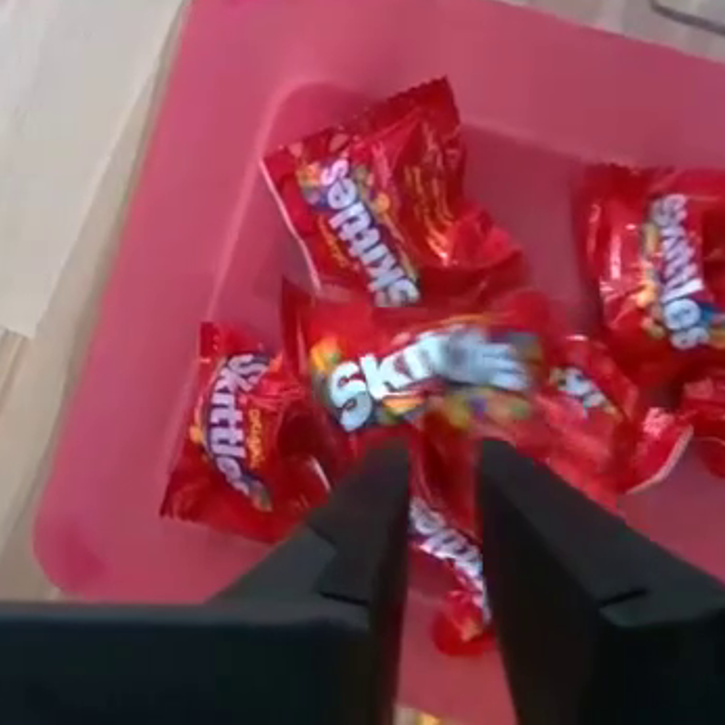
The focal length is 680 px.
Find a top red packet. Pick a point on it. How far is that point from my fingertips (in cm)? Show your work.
Where the fingertips would meet: pixel (449, 473), depth ≈ 11.0 cm
Top red packet: pixel (404, 245), depth ≈ 21.9 cm
Forward = object depth - fingertip depth = 21.9 - 11.0 = 10.9 cm
Right of the fingertips ≈ -0.4 cm
Down from the fingertips ≈ -5.4 cm
Total distance = sqrt(forward^2 + right^2 + down^2) = sqrt(10.9^2 + (-0.4)^2 + (-5.4)^2) = 12.2 cm
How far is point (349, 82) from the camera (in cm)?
24.6
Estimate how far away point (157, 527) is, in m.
0.244
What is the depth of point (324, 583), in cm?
6.2
